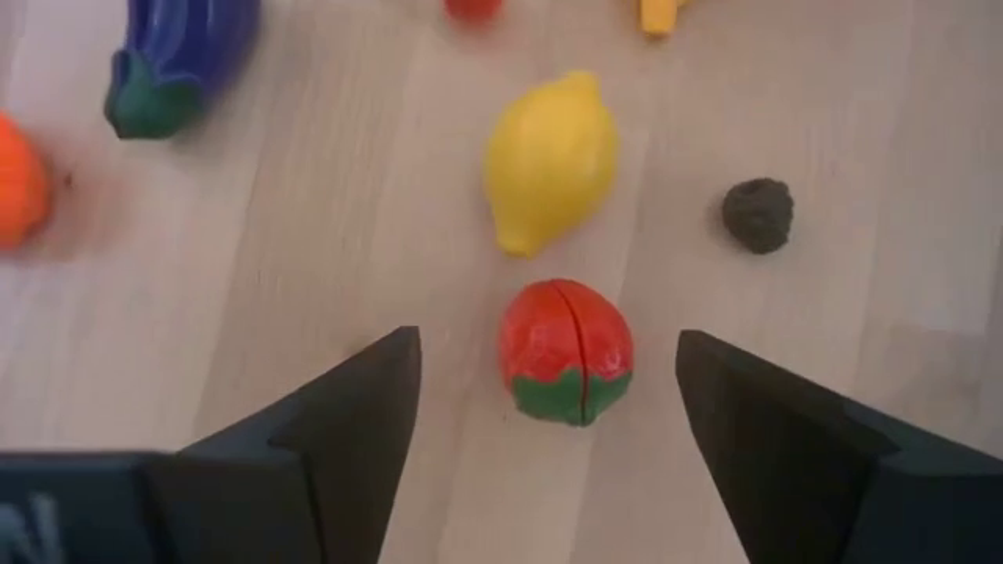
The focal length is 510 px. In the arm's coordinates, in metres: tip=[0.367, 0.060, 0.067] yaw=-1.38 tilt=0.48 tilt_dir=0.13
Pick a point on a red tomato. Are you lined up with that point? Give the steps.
Red tomato: at (566, 351)
Where the gripper would land: (531, 359)
Error right in the picture ≈ 0.010 m
Error up in the picture ≈ 0.002 m
Picture right, in the arm's axes = (cos(yaw), sin(yaw)) = (cos(-1.38), sin(-1.38)) = (0.190, -0.982)
Picture up, in the arm's axes = (-sin(yaw), cos(yaw)) = (0.982, 0.190)
Move = error right × picture right + error up × picture up = 0.010 × (0.190, -0.982) + 0.002 × (0.982, 0.190) = (0.004, -0.009) m
New position = tip + move = (0.367, 0.060) + (0.004, -0.009) = (0.371, 0.051) m
Distance to move = √(0.004² + (-0.009)²) = 0.010 m
Lined up (within 0.02 m)? 0.010 < 0.02, so yes
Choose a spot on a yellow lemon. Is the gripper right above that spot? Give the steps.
Yellow lemon: at (547, 160)
Where the gripper would land: (531, 359)
Error right in the picture ≈ 0.004 m
Error up in the picture ≈ 0.058 m
Picture right, in the arm's axes = (cos(yaw), sin(yaw)) = (cos(-1.38), sin(-1.38)) = (0.190, -0.982)
Picture up, in the arm's axes = (-sin(yaw), cos(yaw)) = (0.982, 0.190)
Move = error right × picture right + error up × picture up = 0.004 × (0.190, -0.982) + 0.058 × (0.982, 0.190) = (0.058, 0.007) m
New position = tip + move = (0.367, 0.060) + (0.058, 0.007) = (0.425, 0.067) m
Distance to move = √(0.058² + 0.007²) = 0.058 m
Lined up (within 0.02 m)? 0.058 ≥ 0.02, so no
